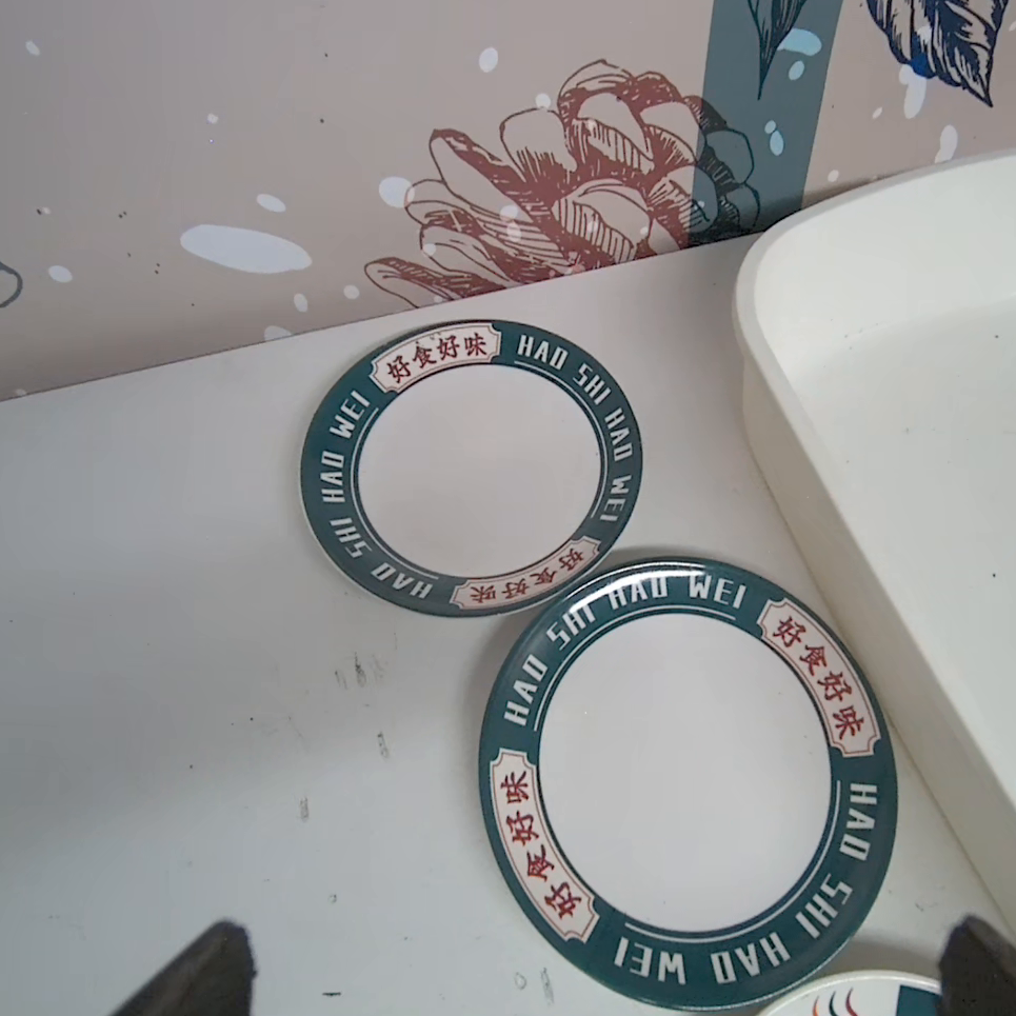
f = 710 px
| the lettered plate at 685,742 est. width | 0.178 m |
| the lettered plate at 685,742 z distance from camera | 0.322 m |
